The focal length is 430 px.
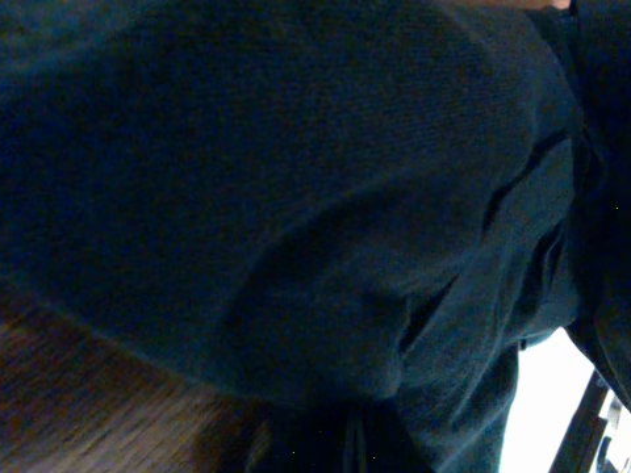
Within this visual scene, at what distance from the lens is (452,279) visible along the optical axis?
0.094 metres

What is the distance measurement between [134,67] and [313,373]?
5.5cm

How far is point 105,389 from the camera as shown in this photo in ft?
0.220

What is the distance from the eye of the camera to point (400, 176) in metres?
0.077

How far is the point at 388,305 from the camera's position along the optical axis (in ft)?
0.275

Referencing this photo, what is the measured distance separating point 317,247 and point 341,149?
0.017 metres

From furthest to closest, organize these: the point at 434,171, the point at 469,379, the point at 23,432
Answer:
the point at 469,379 > the point at 434,171 > the point at 23,432

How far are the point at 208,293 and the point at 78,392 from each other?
0.023 metres

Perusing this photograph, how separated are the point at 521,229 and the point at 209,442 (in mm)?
87

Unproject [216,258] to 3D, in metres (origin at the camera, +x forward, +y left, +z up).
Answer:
(0.063, 0.014, -0.003)

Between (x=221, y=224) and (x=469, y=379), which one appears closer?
(x=221, y=224)

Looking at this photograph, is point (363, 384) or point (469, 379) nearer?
point (363, 384)

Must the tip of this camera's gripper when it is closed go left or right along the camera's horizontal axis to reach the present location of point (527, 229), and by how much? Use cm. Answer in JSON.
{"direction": "right", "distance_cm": 4.8}

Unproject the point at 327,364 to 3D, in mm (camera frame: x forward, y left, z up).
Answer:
(77, -2, -23)

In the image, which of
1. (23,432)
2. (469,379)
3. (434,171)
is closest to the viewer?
(23,432)

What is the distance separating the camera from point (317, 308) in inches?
2.96

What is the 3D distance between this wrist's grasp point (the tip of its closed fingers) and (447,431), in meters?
0.030

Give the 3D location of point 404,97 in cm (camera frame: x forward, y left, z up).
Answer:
(7.1, -1.5, 2.3)

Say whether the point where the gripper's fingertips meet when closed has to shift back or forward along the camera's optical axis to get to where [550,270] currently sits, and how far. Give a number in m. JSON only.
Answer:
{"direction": "forward", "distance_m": 0.027}

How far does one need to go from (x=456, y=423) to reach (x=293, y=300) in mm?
64

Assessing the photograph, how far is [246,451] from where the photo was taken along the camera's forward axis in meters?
0.089

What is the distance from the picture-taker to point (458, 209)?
8.8cm

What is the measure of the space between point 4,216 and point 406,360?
2.86 inches

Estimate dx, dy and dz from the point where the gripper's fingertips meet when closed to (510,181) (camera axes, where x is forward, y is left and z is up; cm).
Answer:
(0.2, -3.7, 4.7)

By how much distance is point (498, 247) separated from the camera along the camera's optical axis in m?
0.101

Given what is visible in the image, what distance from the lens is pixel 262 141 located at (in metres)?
0.062
